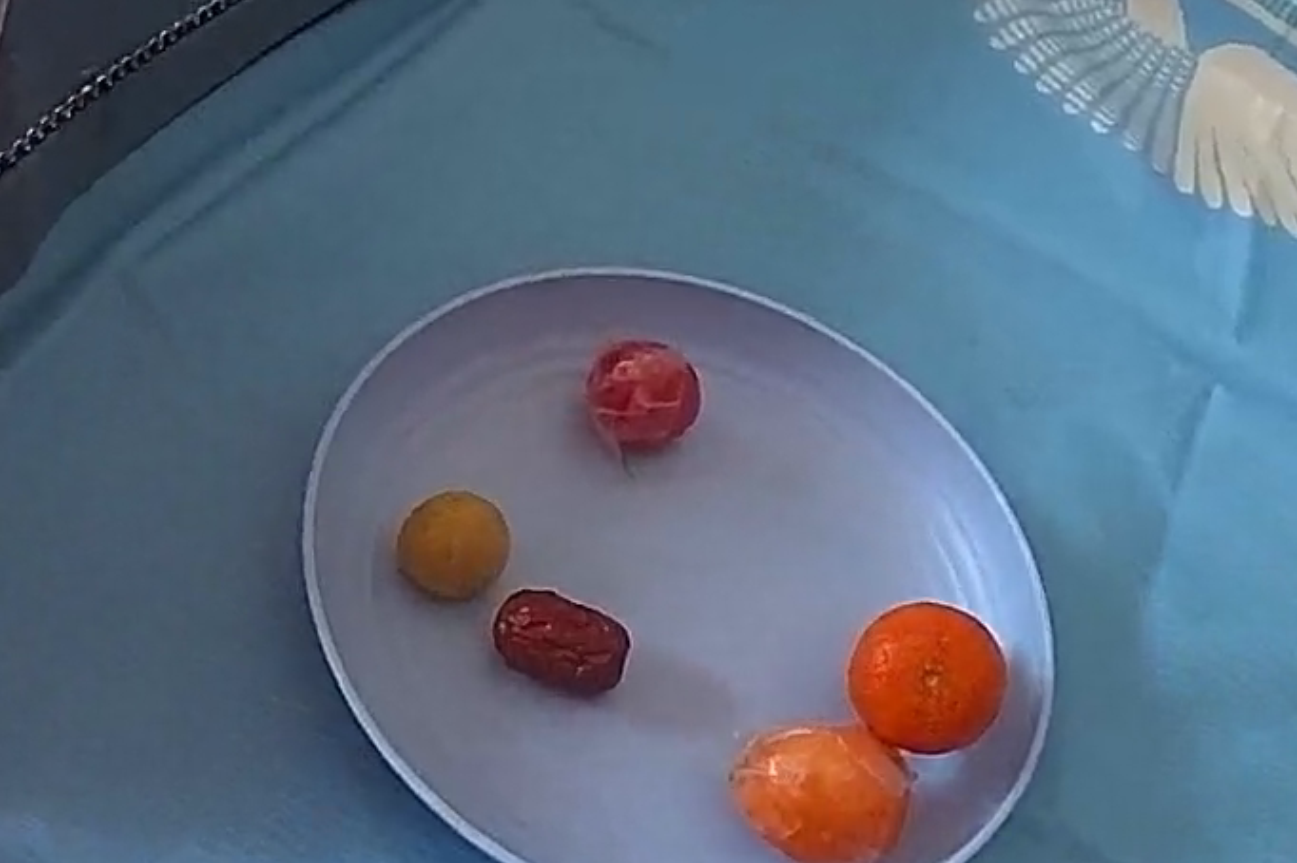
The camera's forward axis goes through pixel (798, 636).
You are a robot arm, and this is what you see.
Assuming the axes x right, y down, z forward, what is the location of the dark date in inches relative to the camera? (-1.8, 0.5, 12.9)
